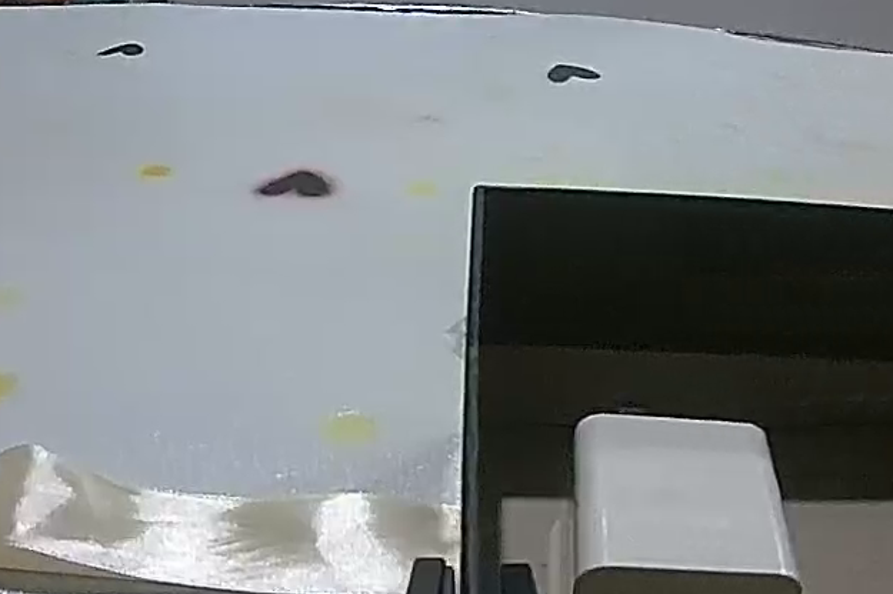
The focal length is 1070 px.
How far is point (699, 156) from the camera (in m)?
0.452
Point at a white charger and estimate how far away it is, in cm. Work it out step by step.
Location: (680, 530)
Edges: (574, 537), (790, 544)
Size in the image = √((790 - 574)² + (544 - 537)²) = 216 px
Physical size ≈ 4.3 cm
Distance = focal length × physical size / size in the image = 1070 × 4.3 / 216 = 21.3 cm
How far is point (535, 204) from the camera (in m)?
0.241
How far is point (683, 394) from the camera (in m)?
0.265
